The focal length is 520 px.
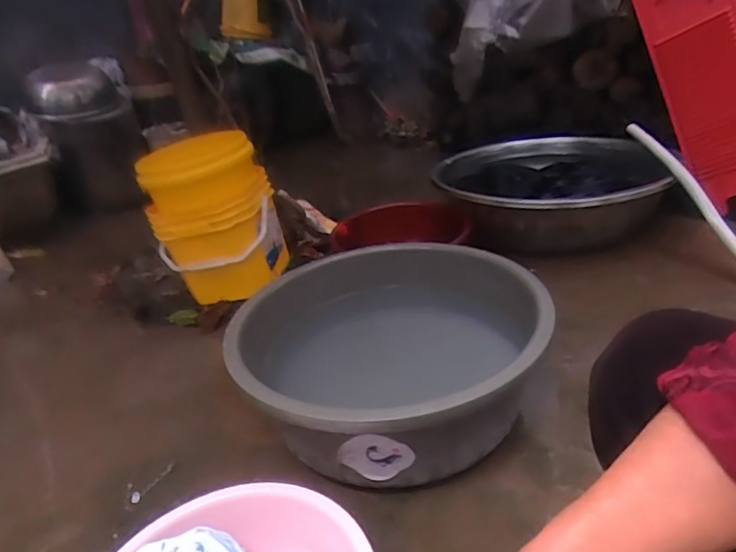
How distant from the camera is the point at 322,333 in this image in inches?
38.95

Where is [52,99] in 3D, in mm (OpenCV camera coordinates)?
(-1126, -631, 1843)

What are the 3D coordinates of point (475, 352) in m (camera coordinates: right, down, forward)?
(0.194, 0.138, 0.934)

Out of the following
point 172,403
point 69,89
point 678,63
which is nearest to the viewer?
point 172,403

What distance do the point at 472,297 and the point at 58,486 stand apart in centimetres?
76.7

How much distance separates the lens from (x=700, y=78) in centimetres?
123.3

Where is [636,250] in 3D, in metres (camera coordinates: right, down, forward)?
(0.669, -0.065, 1.287)

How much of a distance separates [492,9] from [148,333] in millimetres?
1377

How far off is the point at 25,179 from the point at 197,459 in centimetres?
132.0

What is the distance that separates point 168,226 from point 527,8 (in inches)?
46.38

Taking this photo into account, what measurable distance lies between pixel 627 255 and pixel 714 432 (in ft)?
3.656

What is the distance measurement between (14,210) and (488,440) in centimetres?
174.3

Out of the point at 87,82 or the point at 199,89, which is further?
the point at 87,82

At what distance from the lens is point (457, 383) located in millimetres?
935

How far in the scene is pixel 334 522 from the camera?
23.74 inches

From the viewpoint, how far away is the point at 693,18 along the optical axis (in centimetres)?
118.2

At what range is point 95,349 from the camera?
1176mm

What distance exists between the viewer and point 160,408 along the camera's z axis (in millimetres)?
958

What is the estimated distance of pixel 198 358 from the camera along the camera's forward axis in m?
1.112

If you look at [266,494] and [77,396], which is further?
[77,396]

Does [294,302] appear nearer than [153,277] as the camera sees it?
Yes

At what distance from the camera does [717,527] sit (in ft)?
0.838

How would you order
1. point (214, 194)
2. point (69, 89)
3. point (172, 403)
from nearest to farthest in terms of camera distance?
point (172, 403), point (214, 194), point (69, 89)
